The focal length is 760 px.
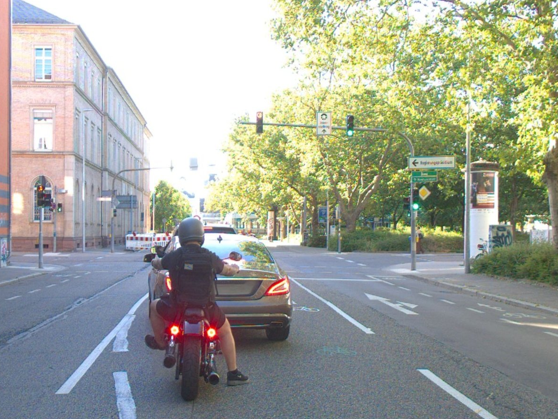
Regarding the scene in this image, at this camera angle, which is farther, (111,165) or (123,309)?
(111,165)

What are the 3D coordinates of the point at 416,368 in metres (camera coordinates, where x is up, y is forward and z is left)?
(-1.70, 8.65, -1.54)

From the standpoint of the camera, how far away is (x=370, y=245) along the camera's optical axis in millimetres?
54001

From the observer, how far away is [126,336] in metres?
10.9

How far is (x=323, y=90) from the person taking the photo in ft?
178

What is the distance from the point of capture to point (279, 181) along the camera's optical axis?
239 ft

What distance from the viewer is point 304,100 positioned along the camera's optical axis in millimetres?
53546

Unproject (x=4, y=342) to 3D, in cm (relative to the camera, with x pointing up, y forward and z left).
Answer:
(-179, 1052, 387)

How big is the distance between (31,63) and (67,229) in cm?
1019

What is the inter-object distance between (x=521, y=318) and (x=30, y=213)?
38489mm

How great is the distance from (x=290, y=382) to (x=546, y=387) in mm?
2612

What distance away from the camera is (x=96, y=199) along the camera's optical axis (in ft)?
185

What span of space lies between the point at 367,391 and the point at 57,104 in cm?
4350

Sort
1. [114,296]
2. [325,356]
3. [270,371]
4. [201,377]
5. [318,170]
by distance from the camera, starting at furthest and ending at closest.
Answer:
[318,170] → [114,296] → [325,356] → [270,371] → [201,377]

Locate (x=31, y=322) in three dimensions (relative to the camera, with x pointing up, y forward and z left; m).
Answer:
(-1.84, 12.88, 4.25)

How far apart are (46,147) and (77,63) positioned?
7.34m

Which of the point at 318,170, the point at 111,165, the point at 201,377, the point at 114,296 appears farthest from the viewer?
the point at 111,165

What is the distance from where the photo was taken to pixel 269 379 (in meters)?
7.90

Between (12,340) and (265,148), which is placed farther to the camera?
(265,148)

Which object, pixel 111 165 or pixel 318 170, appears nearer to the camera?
pixel 318 170

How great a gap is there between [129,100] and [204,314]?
69075mm

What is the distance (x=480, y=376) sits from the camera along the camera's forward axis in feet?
27.3

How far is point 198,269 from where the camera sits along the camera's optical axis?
6985 mm
